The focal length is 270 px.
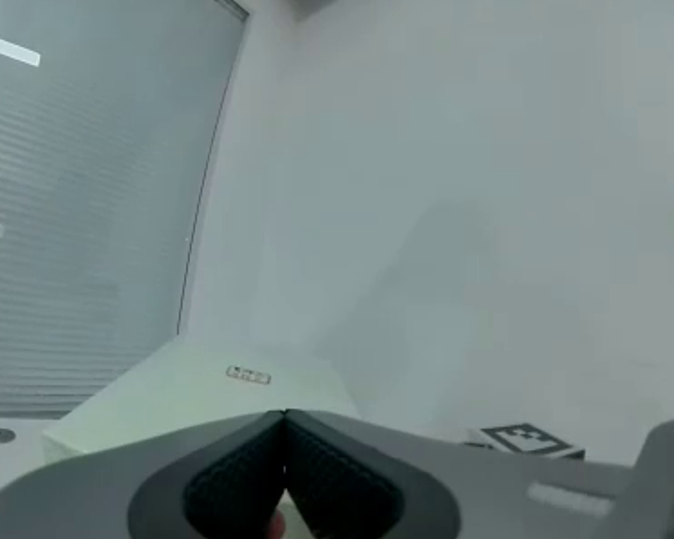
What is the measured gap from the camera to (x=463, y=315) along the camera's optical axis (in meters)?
0.61

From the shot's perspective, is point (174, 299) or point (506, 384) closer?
point (506, 384)

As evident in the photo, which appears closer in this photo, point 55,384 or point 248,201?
point 55,384

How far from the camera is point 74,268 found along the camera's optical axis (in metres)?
0.48

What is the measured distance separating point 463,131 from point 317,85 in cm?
61.1

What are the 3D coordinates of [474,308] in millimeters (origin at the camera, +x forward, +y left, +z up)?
(601, -314, -85)

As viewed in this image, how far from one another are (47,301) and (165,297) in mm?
321

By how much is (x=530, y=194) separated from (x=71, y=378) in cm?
119.6

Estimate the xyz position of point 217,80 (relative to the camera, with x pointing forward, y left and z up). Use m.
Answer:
(0.806, 0.398, 0.684)

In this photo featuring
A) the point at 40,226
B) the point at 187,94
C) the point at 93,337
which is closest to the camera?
the point at 40,226

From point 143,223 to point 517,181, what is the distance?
0.96m

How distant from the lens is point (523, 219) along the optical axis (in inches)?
22.72

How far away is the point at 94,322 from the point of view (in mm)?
519

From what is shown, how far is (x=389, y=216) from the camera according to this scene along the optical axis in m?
0.74

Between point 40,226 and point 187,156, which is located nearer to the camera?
point 40,226

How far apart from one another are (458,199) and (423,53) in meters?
0.53

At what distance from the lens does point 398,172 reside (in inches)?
29.48

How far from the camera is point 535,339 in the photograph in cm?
52.5

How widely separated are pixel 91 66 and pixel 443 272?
107.0cm

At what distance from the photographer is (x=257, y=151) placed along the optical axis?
954mm

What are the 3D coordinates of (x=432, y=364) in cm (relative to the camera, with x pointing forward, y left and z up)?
(62.2, -23.1, -22.1)

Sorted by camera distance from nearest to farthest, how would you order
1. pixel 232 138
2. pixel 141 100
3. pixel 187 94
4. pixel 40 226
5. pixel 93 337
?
pixel 40 226
pixel 93 337
pixel 141 100
pixel 187 94
pixel 232 138

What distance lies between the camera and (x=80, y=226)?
0.49m
